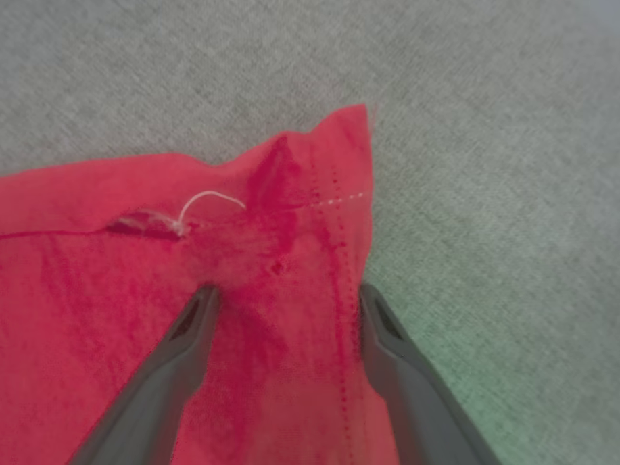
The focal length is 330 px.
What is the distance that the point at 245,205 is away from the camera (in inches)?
3.83

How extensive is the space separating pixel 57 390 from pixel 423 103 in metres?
0.146

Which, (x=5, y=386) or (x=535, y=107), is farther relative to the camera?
(x=535, y=107)

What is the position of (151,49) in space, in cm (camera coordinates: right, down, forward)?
(-5.0, -5.9, 10.2)

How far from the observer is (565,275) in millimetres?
117

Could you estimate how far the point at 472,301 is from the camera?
0.112 meters

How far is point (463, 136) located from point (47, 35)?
139 millimetres

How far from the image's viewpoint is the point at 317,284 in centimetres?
9.7

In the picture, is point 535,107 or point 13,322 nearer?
point 13,322

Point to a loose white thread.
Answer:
[209,192]

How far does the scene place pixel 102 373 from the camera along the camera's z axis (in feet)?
0.308

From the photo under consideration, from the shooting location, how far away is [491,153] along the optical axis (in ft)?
0.379

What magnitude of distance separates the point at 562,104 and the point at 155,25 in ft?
0.455

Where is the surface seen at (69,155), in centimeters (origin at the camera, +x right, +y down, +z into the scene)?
(-7.5, -2.4, 9.7)

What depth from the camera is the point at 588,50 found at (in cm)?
12.4

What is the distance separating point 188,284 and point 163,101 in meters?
0.058

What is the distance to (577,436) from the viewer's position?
4.55 inches
